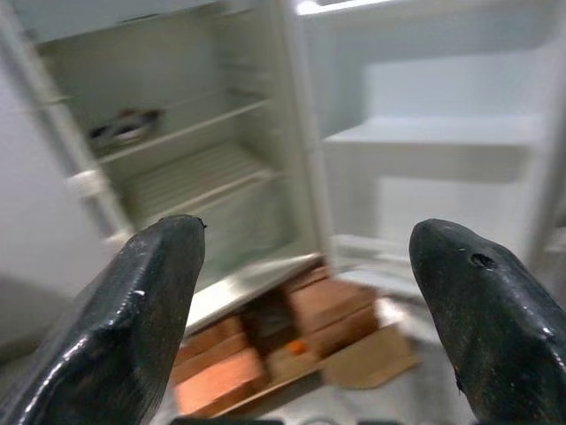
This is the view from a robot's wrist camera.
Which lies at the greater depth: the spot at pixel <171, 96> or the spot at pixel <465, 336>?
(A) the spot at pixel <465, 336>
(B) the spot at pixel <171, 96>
B
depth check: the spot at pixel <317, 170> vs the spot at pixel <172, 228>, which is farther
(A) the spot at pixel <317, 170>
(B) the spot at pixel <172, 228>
A
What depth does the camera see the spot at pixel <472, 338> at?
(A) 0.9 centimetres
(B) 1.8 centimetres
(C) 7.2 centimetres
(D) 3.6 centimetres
C
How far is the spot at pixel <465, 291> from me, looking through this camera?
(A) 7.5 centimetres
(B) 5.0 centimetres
A
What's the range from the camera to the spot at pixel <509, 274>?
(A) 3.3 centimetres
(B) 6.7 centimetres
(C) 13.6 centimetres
B
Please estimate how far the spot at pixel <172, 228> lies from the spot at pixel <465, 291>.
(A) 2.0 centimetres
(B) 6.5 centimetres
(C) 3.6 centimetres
B
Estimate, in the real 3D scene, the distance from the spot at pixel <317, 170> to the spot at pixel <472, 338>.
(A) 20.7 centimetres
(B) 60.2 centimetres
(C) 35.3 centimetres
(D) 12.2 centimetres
B
